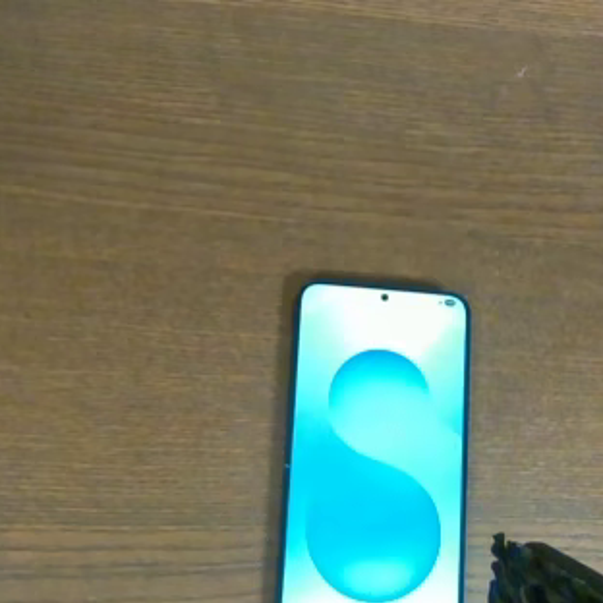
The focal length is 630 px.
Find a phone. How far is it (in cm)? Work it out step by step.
Position in the image: (372, 544)
Endpoints: (287, 474), (464, 485)
Apparent span = √((464 − 287)² + (485 − 474)²) = 177 px
Physical span ≈ 7.5 cm
Distance from the camera = focal length × physical span / apparent span = 630 × 7.5 / 177 = 26.7 cm
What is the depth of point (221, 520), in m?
0.263
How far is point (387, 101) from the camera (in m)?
0.297
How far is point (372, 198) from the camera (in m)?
0.289
